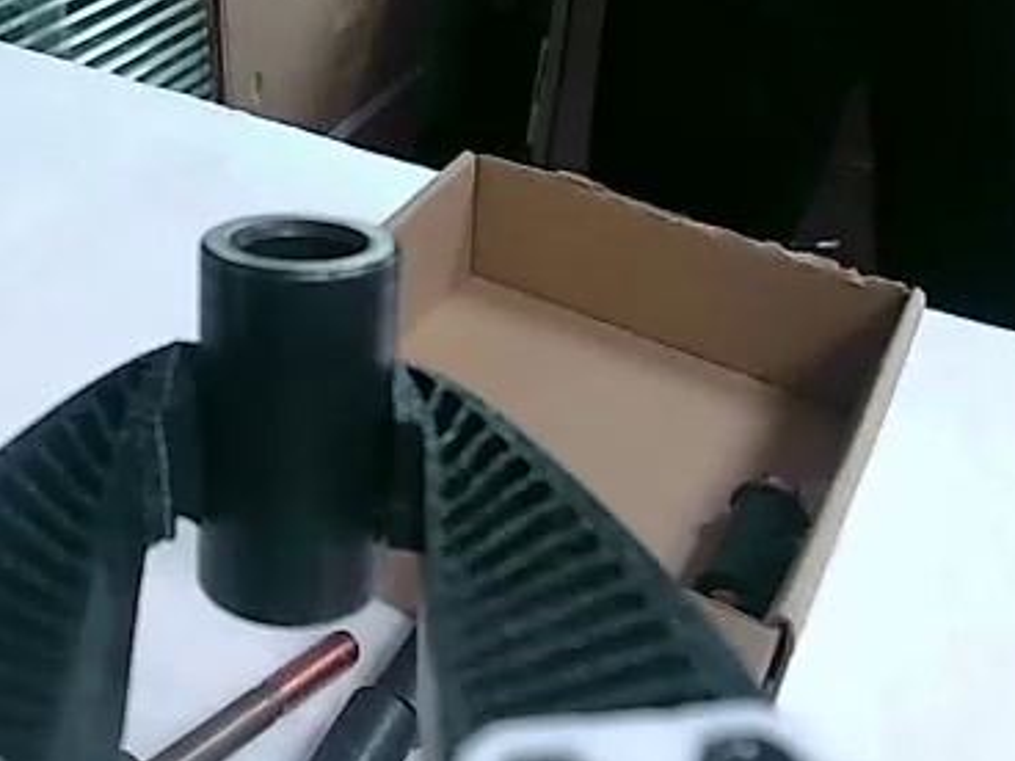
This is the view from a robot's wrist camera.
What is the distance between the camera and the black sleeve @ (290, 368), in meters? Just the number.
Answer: 0.120
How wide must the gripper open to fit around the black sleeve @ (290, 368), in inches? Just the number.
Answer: 0.7
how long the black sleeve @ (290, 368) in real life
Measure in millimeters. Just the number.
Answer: 43
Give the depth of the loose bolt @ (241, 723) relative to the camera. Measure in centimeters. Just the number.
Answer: 29.2
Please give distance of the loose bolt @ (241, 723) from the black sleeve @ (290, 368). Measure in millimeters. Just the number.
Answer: 203
